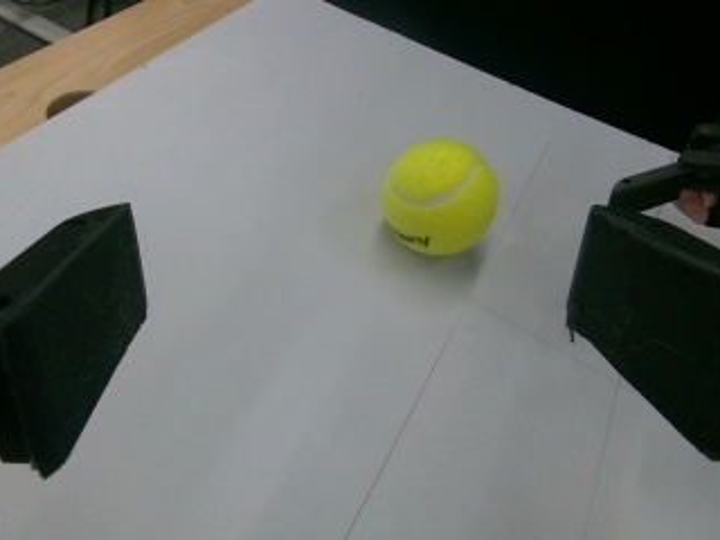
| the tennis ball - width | 2.5 inches |
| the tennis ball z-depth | 10.1 inches |
